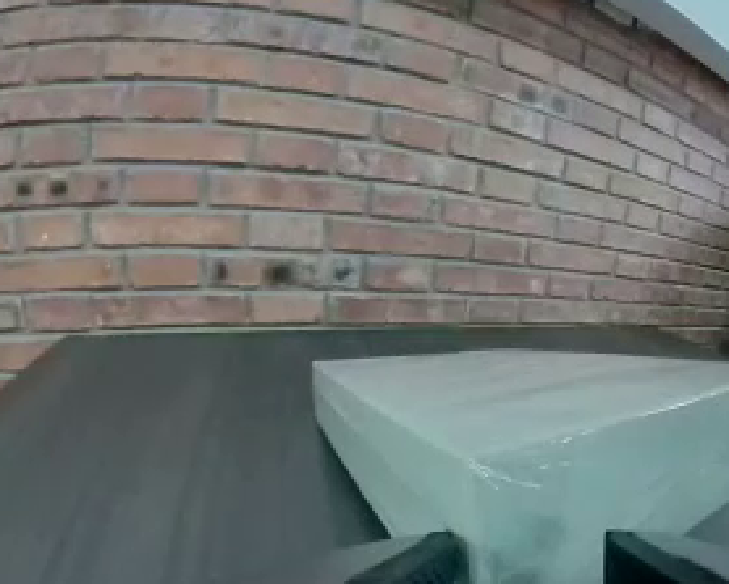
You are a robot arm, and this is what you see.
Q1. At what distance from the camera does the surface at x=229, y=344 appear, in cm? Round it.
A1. 60 centimeters

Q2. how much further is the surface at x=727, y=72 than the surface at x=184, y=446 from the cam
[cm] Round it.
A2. 25 centimeters

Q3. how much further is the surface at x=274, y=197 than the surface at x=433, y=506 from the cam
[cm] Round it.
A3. 52 centimeters

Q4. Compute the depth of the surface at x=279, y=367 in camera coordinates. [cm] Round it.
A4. 52 centimeters

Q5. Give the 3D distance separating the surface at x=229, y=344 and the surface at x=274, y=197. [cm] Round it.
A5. 22 centimeters

